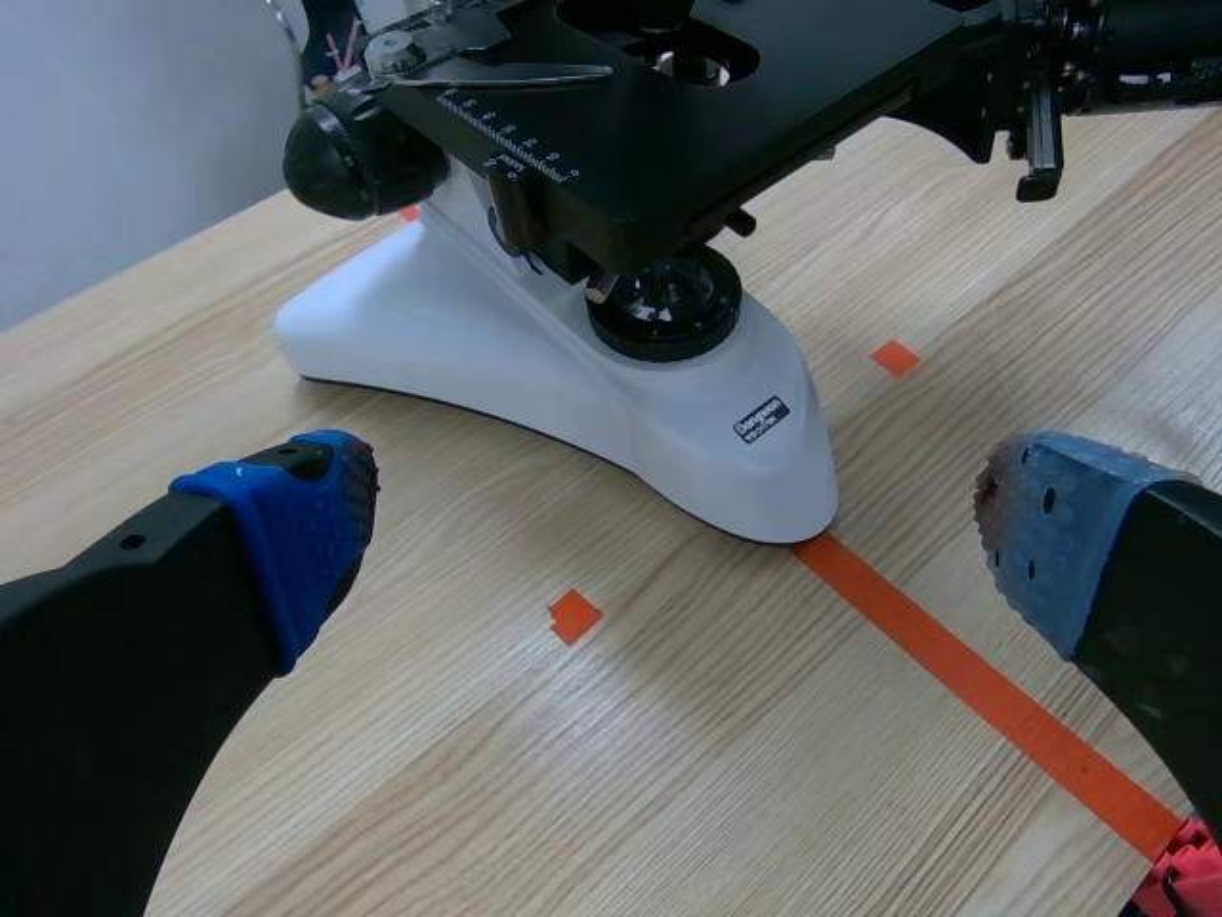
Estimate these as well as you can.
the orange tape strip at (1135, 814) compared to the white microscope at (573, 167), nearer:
white microscope
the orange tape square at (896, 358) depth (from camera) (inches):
15.4
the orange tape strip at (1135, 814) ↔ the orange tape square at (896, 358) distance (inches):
8.9
